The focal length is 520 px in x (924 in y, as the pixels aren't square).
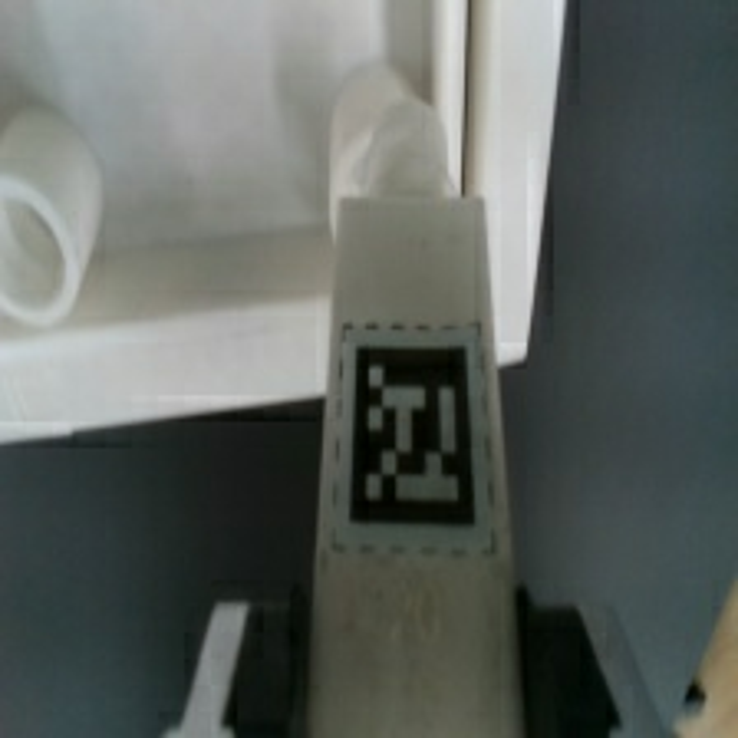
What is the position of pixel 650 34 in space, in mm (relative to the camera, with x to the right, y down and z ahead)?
(97, -65, 183)

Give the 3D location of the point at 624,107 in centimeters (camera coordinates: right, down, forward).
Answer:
(9.2, -5.3, 19.3)

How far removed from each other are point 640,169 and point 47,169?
21.1cm

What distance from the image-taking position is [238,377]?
0.629ft

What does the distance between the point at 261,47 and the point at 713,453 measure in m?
0.245

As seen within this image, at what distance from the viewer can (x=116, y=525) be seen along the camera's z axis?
260 mm

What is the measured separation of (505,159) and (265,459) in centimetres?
14.0

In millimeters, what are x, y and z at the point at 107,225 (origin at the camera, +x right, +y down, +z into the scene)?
(-100, -29, 195)

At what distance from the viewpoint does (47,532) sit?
25.9cm

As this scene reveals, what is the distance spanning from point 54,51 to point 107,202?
3.3 centimetres

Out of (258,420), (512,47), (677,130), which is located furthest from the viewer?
(258,420)

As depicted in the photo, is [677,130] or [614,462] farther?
[614,462]

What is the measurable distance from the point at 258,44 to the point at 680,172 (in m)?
0.162

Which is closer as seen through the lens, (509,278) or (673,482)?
(509,278)

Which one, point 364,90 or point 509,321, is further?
point 509,321

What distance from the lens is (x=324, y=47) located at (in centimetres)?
17.6

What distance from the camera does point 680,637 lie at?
1.092ft

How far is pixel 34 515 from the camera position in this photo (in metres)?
0.254

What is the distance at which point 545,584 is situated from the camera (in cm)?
30.1

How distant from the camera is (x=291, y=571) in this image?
283 mm

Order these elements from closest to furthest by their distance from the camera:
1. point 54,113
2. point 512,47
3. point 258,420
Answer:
point 512,47 < point 54,113 < point 258,420

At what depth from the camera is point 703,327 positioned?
0.771 feet

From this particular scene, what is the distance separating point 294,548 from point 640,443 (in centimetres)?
17.9
